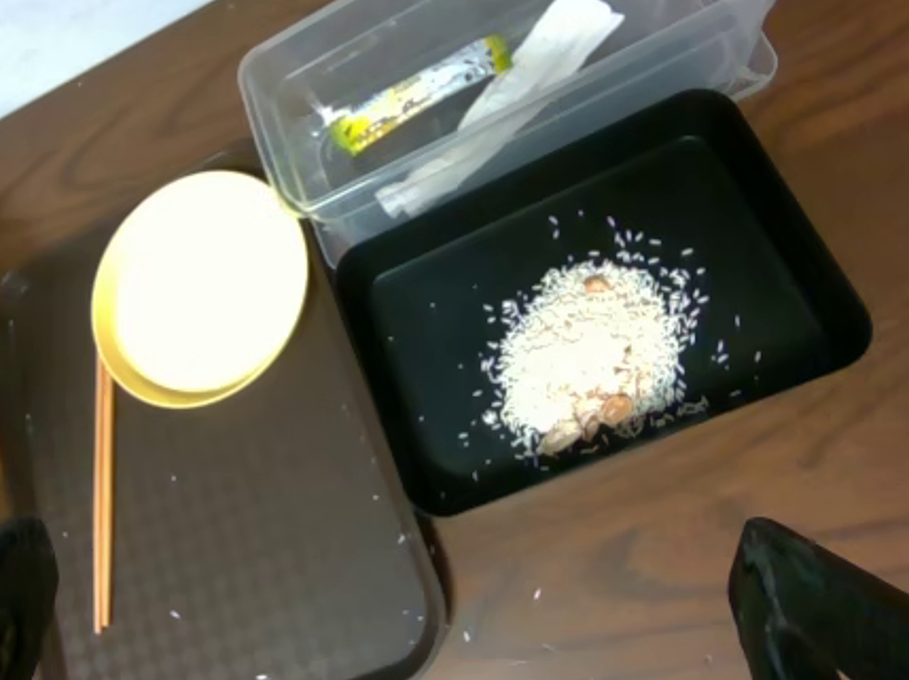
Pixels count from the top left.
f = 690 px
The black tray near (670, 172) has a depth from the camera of forty-five centimetres.
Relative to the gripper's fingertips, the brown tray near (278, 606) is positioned seven centimetres to the left, twenty-nine centimetres down and twenty-six centimetres forward.
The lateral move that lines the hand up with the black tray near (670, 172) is eighteen centimetres to the right.
